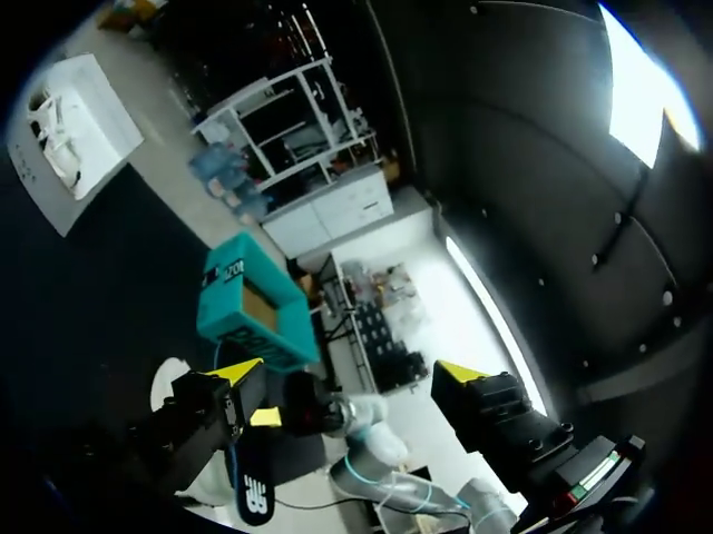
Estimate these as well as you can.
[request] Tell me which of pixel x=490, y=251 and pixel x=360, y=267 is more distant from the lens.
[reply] pixel x=360, y=267
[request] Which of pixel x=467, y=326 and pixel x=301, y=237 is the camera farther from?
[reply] pixel x=301, y=237
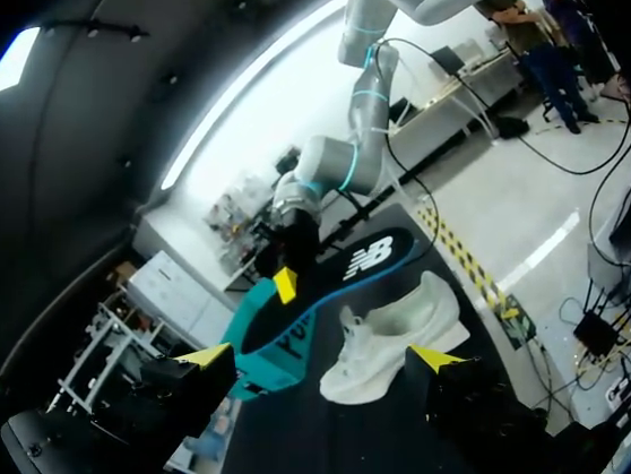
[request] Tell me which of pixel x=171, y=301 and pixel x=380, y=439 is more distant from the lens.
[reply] pixel x=171, y=301
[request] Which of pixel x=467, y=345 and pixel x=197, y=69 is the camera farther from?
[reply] pixel x=197, y=69
